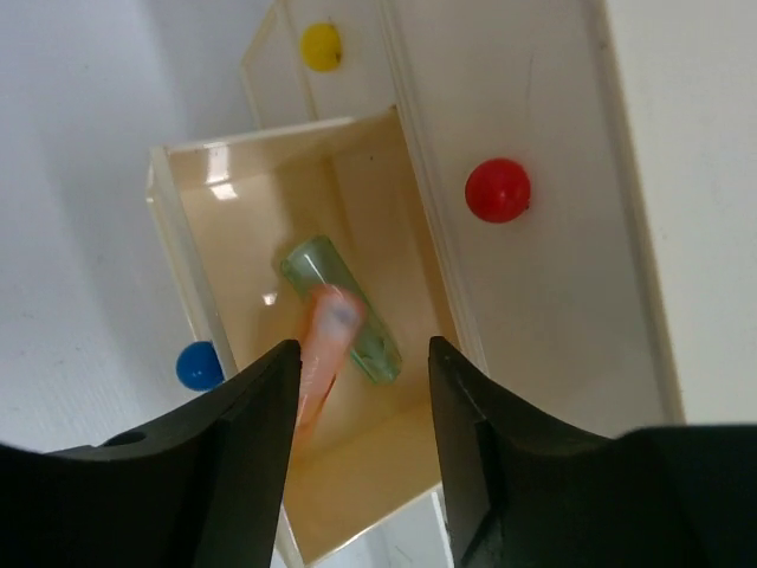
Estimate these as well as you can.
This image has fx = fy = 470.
Let me check the distance from the green tube at (317, 262) to the red knob at (497, 192). Tell me briefly.

Best guess: 108 millimeters.

What's the distance from my viewpoint to the yellow knob at (321, 45)? Tell me briefly.

About 193 millimeters.

how wide is the red knob at (497, 192), more than 44 millimeters?

Nope.

So how far away from us is the red knob at (497, 192) in this picture? Answer in a sentence.

That's 135 millimeters.

